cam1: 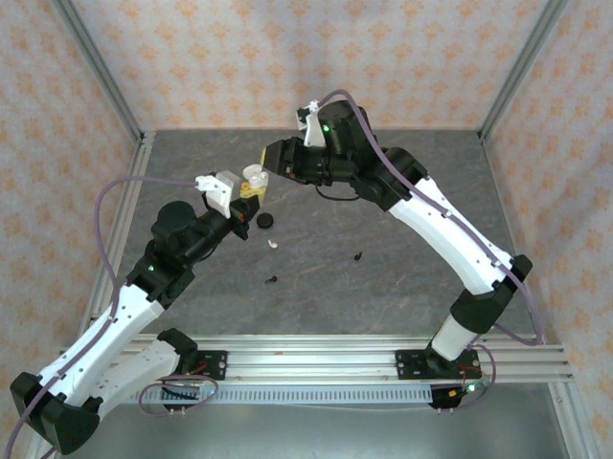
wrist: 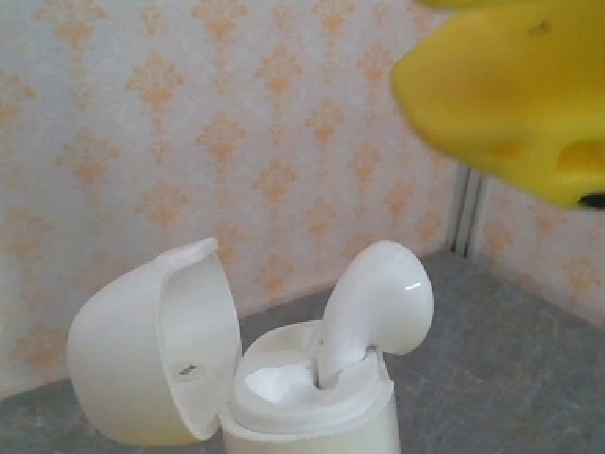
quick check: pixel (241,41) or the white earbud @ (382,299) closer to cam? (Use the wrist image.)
The white earbud @ (382,299)
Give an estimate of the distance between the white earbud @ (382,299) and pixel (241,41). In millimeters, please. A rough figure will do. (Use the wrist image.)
~605 mm
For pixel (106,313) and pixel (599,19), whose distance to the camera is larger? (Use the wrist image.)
Pixel (599,19)
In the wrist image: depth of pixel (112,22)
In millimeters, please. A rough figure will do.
~563 mm
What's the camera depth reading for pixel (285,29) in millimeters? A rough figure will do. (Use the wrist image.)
~672 mm
